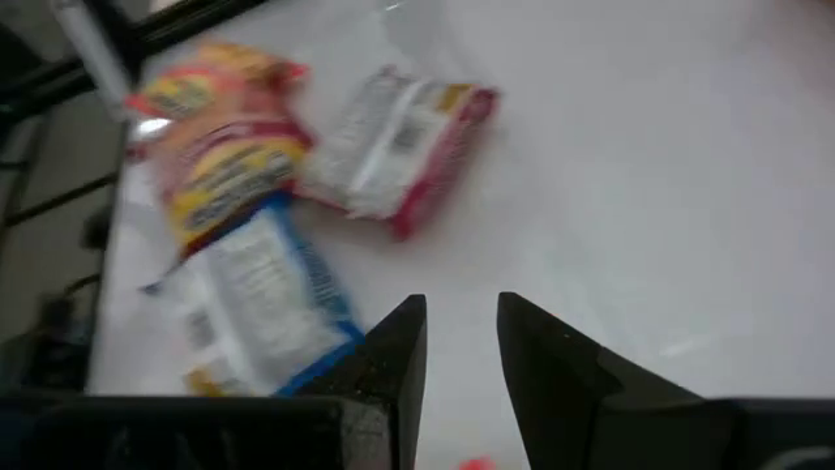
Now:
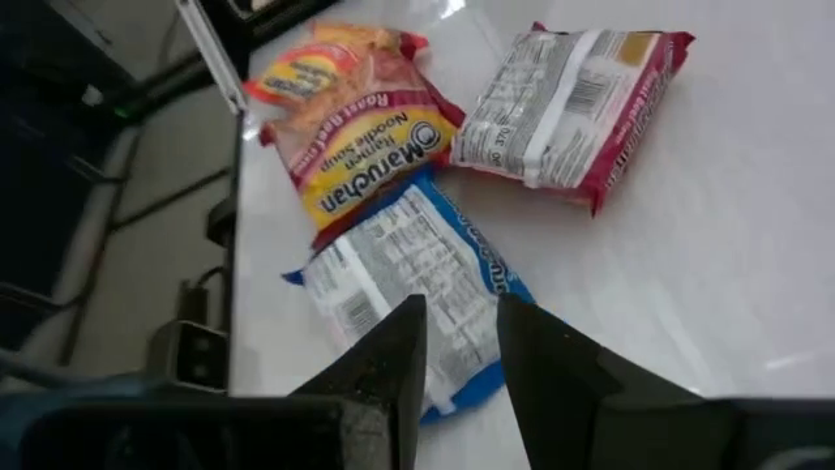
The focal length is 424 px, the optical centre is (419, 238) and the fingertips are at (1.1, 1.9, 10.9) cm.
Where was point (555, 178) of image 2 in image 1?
[375, 209]
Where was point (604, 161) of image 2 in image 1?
[412, 197]
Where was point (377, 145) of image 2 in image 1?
[236, 171]
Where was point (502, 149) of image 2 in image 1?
[335, 181]
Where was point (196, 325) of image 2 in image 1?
[54, 336]
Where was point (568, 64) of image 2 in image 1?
[393, 110]
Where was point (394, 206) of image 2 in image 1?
[241, 229]
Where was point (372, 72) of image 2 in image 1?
[241, 100]
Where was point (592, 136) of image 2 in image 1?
[407, 174]
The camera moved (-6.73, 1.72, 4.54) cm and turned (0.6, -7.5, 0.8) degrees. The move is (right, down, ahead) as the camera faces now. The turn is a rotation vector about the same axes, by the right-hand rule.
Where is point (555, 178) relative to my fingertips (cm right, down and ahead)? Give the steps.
In image 1: (375, 209)
Lens distortion: small
With the camera's turn undone = (375, 209) rotated by (-0.6, 7.5, -0.8) degrees = (430, 214)
Parallax in x = 430 - 555 = -125 px
Pixels from centre = 430 - 419 = 11 px
Depth = (focal length * move right - pixels from centre * move ahead) / parallax = (424 * (-6.73) - 11 * 4.54) / (-125) = (-2853.52 - 49.94) / (-125) = -2903.46 / (-125) = 23.2 cm
Right of the camera = (x - centre x) * depth / focal length = (555 - 419) * 23.2 / 424 = 7.4 cm
Down from the camera = (y - centre y) * depth / focal length = (178 - 238) * 23.2 / 424 = -3.3 cm
From the fingertips = (right, down, depth) - fingertips = (7.4, -3.3, 23.2) - (1.1, 1.9, 10.9) = (6.3, -5.2, 12.3) cm
Would the fingertips close on that exact spot? no
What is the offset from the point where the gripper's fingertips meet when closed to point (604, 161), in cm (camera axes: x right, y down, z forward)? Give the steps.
In image 1: (412, 197)
Lens distortion: small
With the camera's turn undone = (412, 197) rotated by (-0.6, 7.5, -0.8) degrees = (467, 201)
Parallax in x = 467 - 604 = -137 px
Pixels from centre = 467 - 419 = 48 px
Depth = (focal length * move right - pixels from centre * move ahead) / parallax = (424 * (-6.73) - 48 * 4.54) / (-137) = (-2853.52 - 217.92) / (-137) = -3071.44 / (-137) = 22.4 cm
Right of the camera = (x - centre x) * depth / focal length = (604 - 419) * 22.4 / 424 = 9.8 cm
Down from the camera = (y - centre y) * depth / focal length = (161 - 238) * 22.4 / 424 = -4.1 cm
From the fingertips = (right, down, depth) - fingertips = (9.8, -4.1, 22.4) - (1.1, 1.9, 10.9) = (8.7, -6.0, 11.5) cm
Would the fingertips close on that exact spot? no
